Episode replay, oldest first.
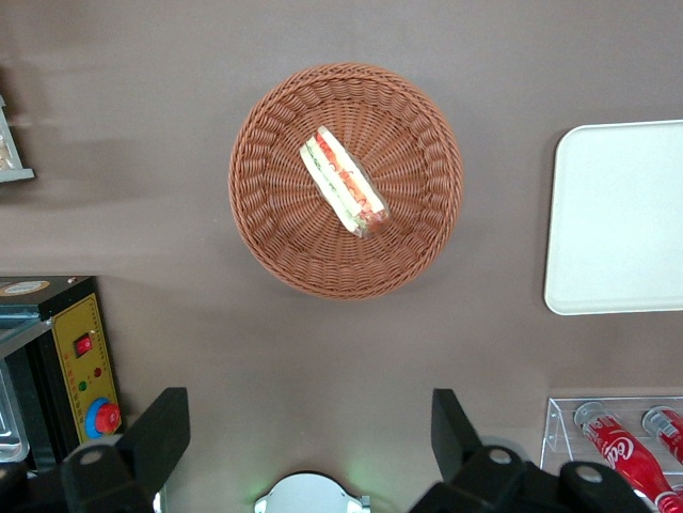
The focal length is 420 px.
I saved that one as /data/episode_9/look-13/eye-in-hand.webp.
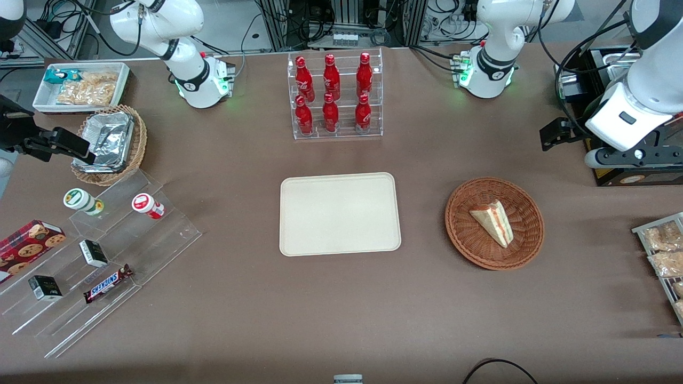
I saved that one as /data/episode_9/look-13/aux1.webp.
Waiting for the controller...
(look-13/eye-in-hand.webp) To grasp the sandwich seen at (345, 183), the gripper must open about 53 mm.
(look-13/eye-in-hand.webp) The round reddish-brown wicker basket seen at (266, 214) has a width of 291 mm.
